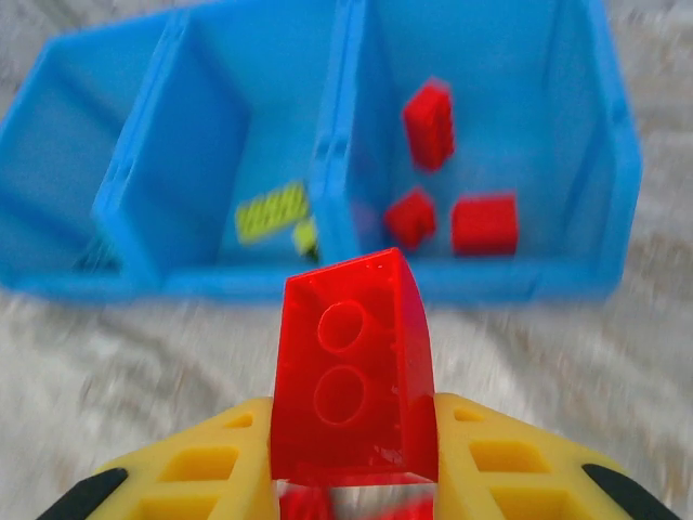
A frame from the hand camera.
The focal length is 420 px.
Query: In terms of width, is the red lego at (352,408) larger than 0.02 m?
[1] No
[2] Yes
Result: 2
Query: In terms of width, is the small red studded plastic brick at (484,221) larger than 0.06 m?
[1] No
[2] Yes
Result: 1
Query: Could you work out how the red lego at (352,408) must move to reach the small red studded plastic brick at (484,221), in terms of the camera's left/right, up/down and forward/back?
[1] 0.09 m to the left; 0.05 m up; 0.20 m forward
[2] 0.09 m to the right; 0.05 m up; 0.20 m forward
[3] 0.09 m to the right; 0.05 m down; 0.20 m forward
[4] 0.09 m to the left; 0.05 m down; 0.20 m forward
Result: 2
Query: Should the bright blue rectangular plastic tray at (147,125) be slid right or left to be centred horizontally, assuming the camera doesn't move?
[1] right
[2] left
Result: 1
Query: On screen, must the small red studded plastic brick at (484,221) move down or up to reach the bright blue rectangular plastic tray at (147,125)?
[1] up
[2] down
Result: 1
